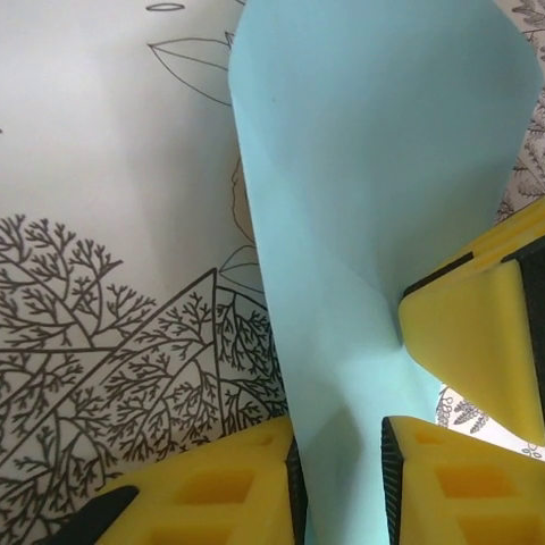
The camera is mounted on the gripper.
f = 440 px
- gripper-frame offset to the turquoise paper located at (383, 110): right 1.0 cm, up 5.9 cm and forward 5.7 cm
